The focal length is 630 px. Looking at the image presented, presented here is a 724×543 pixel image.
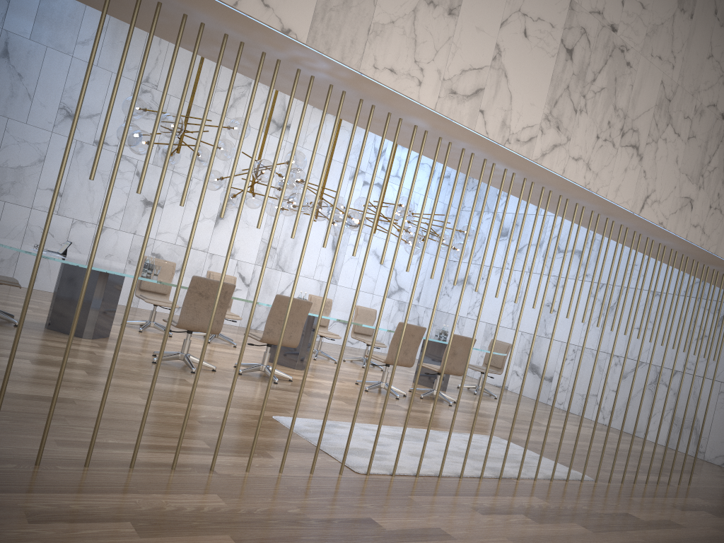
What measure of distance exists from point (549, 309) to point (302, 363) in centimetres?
614

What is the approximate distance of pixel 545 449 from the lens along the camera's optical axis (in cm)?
726

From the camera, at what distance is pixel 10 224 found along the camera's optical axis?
9754 mm

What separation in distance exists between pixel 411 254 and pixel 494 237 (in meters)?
10.2

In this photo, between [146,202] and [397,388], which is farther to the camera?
[146,202]

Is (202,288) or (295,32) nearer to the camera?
(295,32)

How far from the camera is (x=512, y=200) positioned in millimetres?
14020

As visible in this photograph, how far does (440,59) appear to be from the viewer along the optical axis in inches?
158

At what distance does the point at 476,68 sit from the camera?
4206 mm

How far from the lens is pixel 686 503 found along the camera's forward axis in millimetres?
6210

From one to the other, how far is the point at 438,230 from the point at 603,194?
972cm

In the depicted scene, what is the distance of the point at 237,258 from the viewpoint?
39.4 feet

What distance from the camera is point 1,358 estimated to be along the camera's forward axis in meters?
5.12

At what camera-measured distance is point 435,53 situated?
3.99m

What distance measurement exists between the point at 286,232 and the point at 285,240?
172 millimetres

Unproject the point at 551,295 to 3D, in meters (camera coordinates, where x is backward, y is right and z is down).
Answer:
(-12.65, 3.83, 0.49)

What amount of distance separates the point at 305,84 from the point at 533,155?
1.75 meters

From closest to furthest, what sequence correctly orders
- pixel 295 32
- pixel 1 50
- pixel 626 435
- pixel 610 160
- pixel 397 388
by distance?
pixel 295 32, pixel 610 160, pixel 397 388, pixel 1 50, pixel 626 435

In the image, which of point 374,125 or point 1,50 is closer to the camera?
point 374,125

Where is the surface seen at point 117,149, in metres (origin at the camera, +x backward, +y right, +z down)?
(-10.53, -4.11, -2.05)

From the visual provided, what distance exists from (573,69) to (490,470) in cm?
337

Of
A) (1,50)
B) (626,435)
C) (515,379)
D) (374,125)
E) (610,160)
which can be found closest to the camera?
(374,125)

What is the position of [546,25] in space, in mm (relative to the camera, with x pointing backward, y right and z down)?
(-4550, 1342, -1788)
